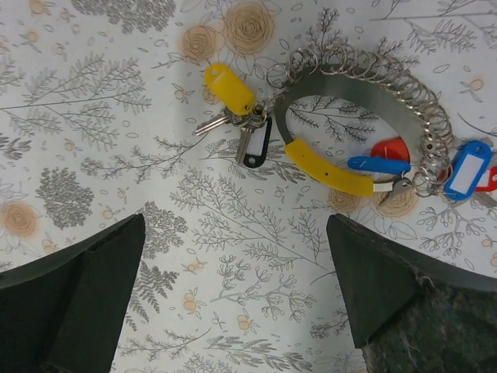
What 3D move in camera directions (left/right, up/down, forward/back) takes the yellow tag seen at (223, 83) to the position of the red tag seen at (392, 148)? A rough figure will do.
=> 137 mm to the right, 52 mm down and 1 mm forward
Based on the image, should the gripper go left or right to retreat from the blue tag seen at (472, 159)?
=> left
Starting from the yellow tag seen at (223, 83), which way in the image do you go to reach the blue tag seen at (472, 159): up or down?
=> down
